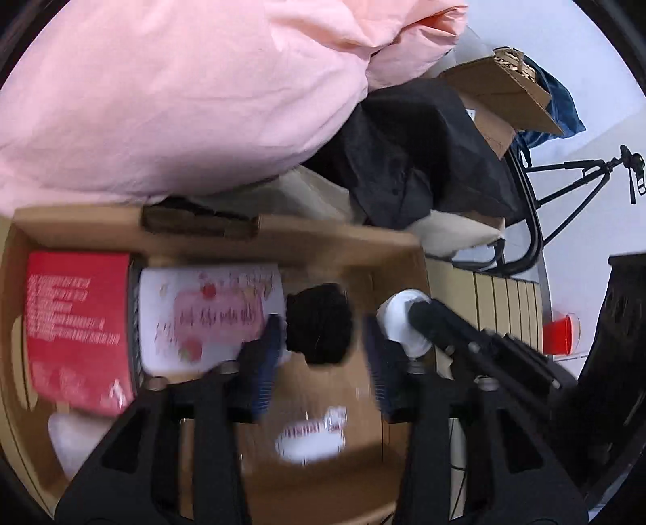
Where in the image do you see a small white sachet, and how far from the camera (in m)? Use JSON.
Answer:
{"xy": [311, 438], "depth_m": 0.164}

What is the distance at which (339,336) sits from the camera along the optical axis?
105 mm

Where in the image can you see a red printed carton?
(77, 323)

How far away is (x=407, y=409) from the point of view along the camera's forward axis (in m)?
0.062

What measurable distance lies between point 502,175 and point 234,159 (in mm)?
238

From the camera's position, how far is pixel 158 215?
119 millimetres

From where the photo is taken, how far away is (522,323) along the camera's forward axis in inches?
13.69

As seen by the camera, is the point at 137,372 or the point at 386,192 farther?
the point at 386,192

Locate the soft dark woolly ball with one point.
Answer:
[319,329]

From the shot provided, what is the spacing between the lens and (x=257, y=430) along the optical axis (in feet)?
0.498

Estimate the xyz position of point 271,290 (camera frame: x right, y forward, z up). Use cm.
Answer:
(-3.4, 17.0, -2.3)

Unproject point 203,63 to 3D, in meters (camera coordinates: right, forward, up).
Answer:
(-0.047, 0.068, 0.078)

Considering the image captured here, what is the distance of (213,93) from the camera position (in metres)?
0.080

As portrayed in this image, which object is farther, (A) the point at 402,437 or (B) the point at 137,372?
(A) the point at 402,437

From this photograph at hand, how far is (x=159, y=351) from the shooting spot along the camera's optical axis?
4.95 inches

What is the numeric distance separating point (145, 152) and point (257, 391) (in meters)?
0.113

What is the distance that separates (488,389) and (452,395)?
1.4cm

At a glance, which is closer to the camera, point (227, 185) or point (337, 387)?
point (227, 185)

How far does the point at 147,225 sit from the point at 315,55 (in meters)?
0.128

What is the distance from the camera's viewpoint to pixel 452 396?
63 mm
